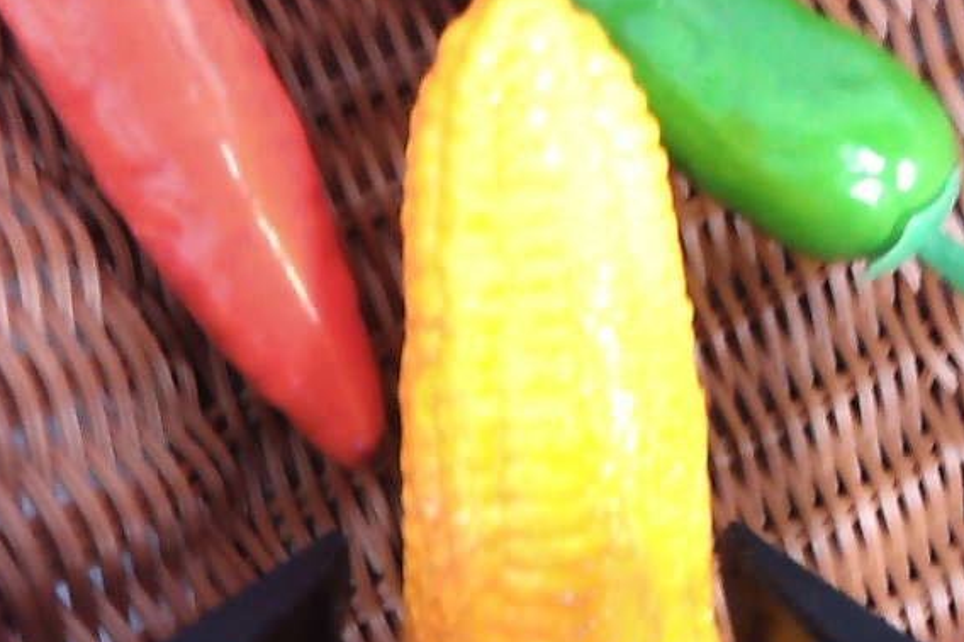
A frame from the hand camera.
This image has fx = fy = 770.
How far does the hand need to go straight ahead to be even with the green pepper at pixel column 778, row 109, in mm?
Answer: 21 mm.
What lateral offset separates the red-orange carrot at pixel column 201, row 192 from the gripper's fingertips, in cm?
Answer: Left by 5.3 cm.
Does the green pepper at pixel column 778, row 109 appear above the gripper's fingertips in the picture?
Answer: Yes.
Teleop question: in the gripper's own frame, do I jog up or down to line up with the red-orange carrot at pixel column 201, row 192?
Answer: Up.
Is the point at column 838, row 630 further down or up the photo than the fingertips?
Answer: Down.
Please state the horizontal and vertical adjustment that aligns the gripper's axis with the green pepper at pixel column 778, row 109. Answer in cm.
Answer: Right by 3.6 cm and up by 6.6 cm.
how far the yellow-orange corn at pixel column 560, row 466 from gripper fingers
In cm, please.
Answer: 2.6 cm.
